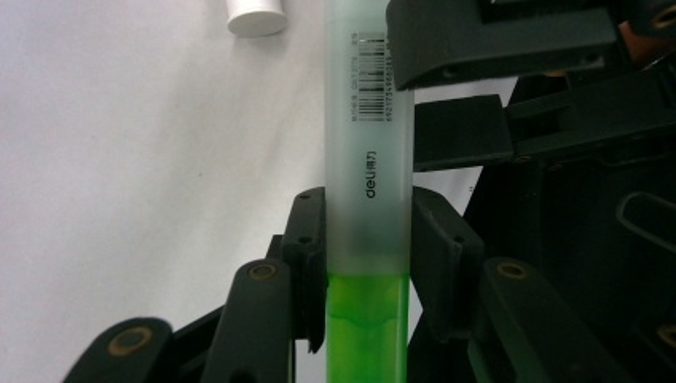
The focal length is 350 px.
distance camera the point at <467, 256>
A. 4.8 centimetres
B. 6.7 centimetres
B
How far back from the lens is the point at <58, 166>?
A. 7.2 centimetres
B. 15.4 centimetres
B
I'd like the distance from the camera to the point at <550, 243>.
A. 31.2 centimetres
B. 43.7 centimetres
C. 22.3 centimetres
C
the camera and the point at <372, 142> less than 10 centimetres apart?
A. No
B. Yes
B
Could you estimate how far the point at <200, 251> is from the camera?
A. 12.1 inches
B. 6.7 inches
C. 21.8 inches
B
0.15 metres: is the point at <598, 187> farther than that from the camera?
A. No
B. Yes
B
